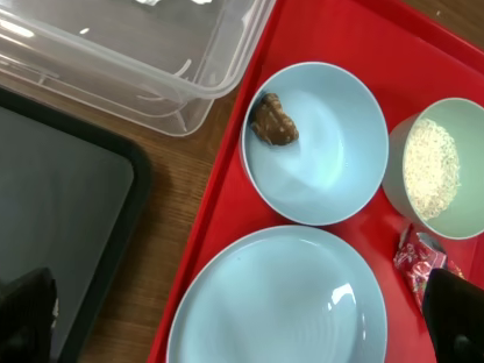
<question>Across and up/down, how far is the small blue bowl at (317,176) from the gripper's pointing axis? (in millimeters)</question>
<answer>The in-plane displacement from the gripper axis to the small blue bowl at (317,176) amounts to 63 mm to the right and 86 mm down.</answer>
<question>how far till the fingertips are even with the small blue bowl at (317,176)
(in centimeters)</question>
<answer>Around 21.1 cm to go.</answer>
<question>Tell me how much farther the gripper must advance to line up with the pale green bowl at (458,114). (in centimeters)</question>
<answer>25.1 cm.</answer>
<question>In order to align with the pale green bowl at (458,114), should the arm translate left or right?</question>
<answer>Confirmed: right.</answer>
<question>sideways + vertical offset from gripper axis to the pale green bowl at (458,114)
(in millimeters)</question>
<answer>To line the gripper up with the pale green bowl at (458,114) in its own frame, it should move 195 mm to the right and 44 mm down.</answer>
